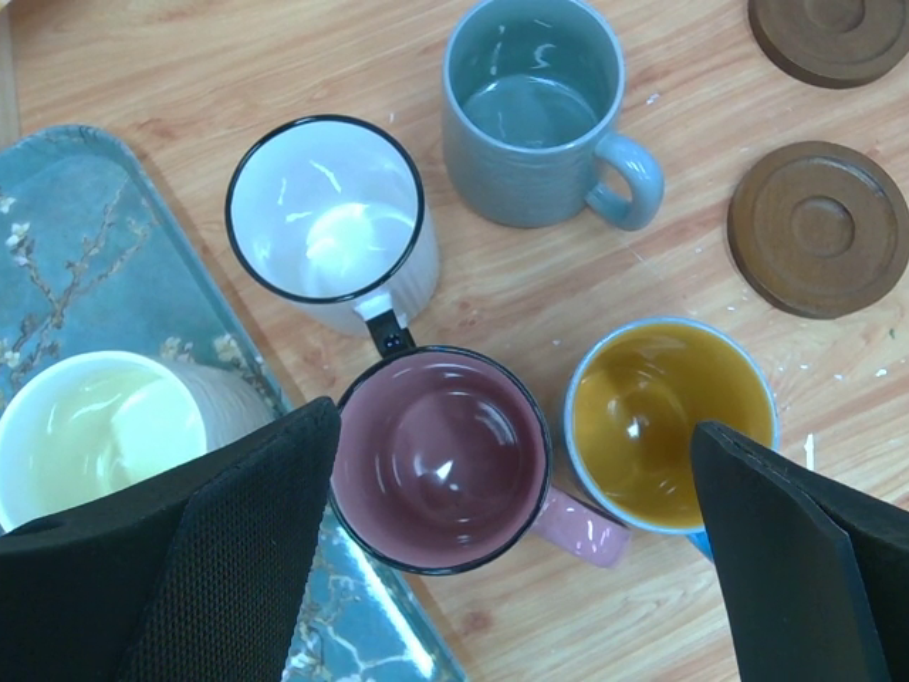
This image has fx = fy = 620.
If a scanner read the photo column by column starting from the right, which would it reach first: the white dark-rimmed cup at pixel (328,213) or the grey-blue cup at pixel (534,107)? the grey-blue cup
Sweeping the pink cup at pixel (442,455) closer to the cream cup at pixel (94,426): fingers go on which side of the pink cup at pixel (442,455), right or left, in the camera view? right
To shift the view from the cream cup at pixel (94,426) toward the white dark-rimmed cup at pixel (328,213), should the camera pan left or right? right
